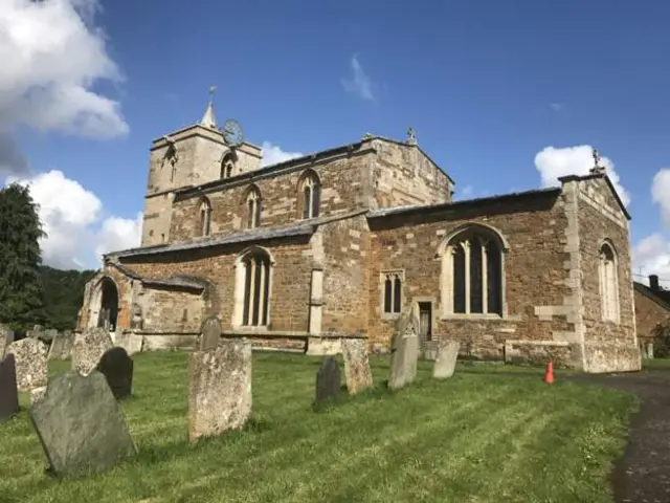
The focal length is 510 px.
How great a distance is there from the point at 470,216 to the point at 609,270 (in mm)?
6324

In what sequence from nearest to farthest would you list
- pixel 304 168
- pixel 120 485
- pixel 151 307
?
1. pixel 120 485
2. pixel 151 307
3. pixel 304 168

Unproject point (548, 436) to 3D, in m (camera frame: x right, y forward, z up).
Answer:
(2.89, 6.88, -2.51)

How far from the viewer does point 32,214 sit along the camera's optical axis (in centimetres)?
4016

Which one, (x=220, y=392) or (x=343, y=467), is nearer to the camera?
(x=343, y=467)

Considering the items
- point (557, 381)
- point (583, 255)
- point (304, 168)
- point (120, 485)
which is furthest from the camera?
point (304, 168)

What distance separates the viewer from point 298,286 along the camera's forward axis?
64.8ft

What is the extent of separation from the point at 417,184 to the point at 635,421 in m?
18.0

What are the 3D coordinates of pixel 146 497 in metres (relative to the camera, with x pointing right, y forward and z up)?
(-1.66, 4.45, -2.15)

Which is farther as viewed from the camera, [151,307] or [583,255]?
[151,307]

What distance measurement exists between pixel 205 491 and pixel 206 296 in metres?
19.0

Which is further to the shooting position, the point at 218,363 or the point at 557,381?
the point at 557,381

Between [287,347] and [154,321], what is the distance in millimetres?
6217

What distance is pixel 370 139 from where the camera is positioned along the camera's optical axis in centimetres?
2327

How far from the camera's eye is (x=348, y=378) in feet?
30.3

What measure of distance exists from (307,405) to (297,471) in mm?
3464

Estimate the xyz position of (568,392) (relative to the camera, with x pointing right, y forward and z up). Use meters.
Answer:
(4.81, 10.42, -2.89)

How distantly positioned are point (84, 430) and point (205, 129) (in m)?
32.2

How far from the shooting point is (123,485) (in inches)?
185

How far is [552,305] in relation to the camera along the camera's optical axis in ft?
54.8

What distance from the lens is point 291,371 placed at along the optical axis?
1329 cm

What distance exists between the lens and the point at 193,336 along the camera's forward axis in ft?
74.6

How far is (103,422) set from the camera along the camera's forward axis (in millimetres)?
5395
